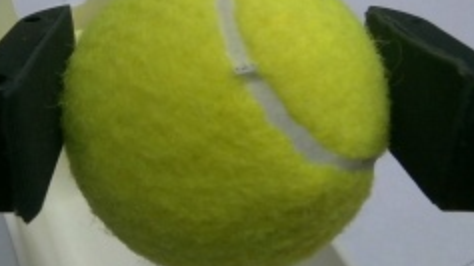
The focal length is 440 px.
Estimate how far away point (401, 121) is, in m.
0.09
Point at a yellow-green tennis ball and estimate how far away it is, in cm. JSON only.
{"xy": [227, 95], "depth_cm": 7.2}
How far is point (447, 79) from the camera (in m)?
0.08
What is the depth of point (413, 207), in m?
0.25
